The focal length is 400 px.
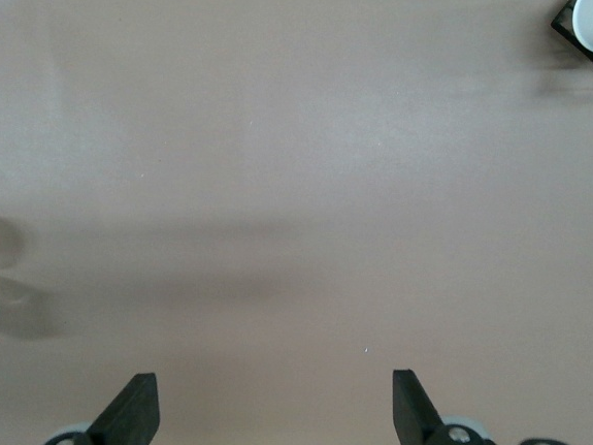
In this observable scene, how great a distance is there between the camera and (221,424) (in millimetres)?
668

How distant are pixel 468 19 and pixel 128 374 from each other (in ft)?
2.50

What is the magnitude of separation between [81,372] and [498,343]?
689mm

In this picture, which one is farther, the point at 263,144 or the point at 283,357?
the point at 283,357

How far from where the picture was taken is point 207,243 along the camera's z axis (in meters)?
0.63

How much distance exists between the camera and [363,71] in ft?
1.90

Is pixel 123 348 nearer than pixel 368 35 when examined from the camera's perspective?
No

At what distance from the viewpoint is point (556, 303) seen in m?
0.60

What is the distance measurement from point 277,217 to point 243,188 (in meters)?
0.07

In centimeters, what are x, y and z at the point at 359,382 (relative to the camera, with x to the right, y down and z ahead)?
(10.3, 26.1, 64.2)

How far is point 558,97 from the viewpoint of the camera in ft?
1.85

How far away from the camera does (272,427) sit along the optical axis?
663 millimetres

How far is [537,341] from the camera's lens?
0.61 metres

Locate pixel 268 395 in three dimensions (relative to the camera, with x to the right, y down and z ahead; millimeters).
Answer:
(-46, 288, 656)

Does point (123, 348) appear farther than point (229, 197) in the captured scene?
Yes

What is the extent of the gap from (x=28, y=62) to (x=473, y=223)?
28.12 inches

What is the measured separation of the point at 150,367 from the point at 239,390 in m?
0.15

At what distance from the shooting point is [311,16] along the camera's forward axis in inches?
22.56

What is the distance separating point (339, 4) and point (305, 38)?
0.07 meters

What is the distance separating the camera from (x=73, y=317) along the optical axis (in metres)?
0.66

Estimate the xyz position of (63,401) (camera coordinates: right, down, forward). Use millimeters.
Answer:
(-402, 308, 681)
